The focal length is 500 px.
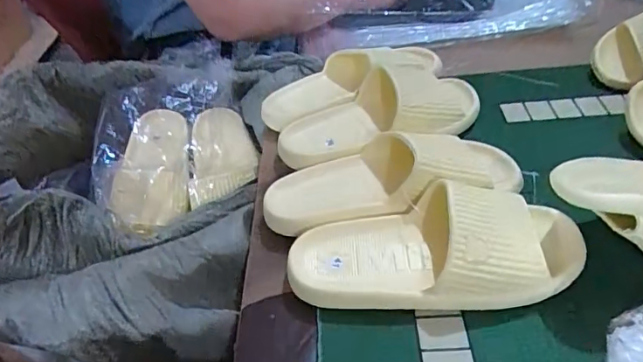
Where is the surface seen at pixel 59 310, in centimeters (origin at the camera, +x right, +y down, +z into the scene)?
(-25.8, 12.8, 49.2)

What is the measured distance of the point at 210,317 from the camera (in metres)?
0.526

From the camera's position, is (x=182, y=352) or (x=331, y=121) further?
(x=331, y=121)

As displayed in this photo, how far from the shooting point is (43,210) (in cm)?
54.2

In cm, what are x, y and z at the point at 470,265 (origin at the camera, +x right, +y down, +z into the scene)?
(12.1, 6.9, 40.6)

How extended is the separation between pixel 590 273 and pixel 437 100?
1.044ft

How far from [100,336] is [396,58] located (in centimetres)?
52.9

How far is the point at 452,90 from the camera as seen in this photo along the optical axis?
67.6 centimetres

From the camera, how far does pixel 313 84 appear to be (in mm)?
703

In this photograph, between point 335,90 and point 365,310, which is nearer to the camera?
point 365,310

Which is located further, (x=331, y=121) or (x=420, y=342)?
(x=331, y=121)

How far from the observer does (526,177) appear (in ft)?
1.737

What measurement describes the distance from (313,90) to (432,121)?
17.5 cm

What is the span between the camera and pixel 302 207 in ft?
1.653

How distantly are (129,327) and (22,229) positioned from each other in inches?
6.80

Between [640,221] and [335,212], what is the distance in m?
0.256

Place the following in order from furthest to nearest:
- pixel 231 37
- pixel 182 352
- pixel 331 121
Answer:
1. pixel 231 37
2. pixel 331 121
3. pixel 182 352

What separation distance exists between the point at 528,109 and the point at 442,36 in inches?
9.27

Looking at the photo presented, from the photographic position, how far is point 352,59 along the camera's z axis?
70.1cm

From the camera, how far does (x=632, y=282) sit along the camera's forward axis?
1.430 feet

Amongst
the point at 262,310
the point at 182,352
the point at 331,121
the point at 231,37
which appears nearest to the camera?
the point at 262,310

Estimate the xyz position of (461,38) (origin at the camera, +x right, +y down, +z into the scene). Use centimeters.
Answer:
(23.7, -24.2, 84.4)

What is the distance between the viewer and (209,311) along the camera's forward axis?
52.8 cm
